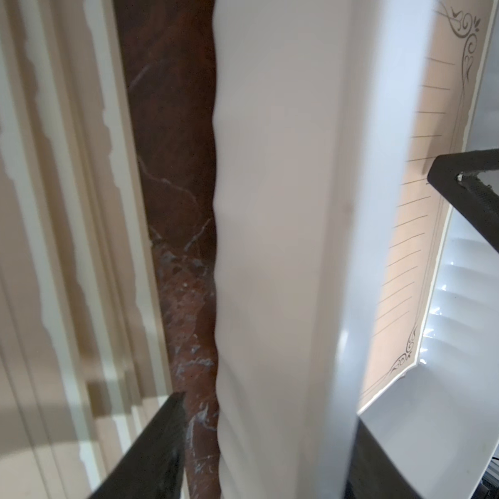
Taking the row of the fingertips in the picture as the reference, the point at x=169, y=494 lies below it.
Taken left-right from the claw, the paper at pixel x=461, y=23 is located 11.2 cm right.
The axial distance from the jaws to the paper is 12.5 cm.
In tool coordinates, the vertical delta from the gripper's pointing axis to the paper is 12.2 cm up.
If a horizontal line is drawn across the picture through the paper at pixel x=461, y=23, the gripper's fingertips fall below it.
